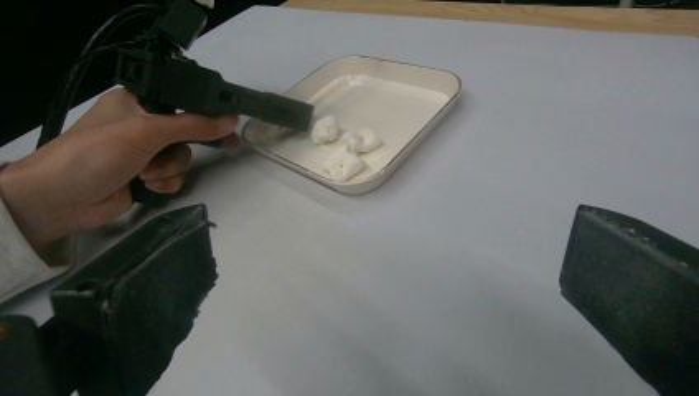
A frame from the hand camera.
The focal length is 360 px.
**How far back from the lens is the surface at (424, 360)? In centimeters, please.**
Approximately 17 centimeters.

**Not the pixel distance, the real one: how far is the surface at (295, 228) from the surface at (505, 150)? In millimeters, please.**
My estimate is 155 millimeters.

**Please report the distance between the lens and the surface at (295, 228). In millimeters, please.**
It's 245 millimeters away.

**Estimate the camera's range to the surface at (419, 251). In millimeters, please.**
That's 210 millimeters.

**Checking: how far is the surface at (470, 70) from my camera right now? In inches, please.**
That's 13 inches.

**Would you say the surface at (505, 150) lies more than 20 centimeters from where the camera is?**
Yes.

